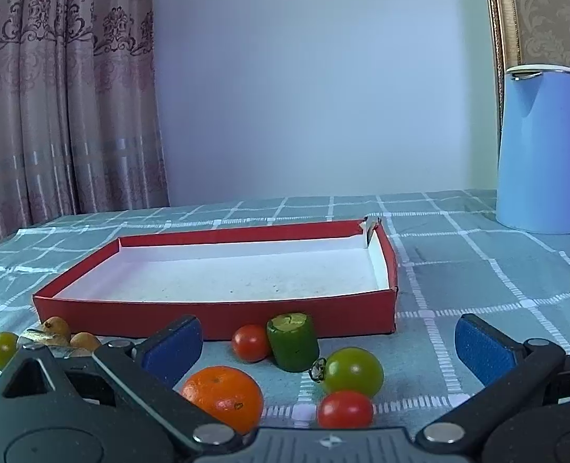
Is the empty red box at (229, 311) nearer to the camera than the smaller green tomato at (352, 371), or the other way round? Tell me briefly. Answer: The smaller green tomato is in front.
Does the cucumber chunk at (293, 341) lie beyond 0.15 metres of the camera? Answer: yes
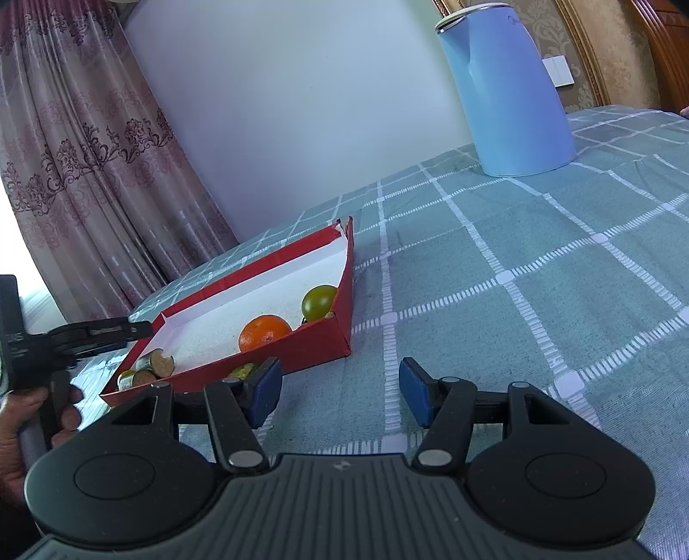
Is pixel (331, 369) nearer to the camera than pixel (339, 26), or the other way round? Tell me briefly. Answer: Pixel (331, 369) is in front.
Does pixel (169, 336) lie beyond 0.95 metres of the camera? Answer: no
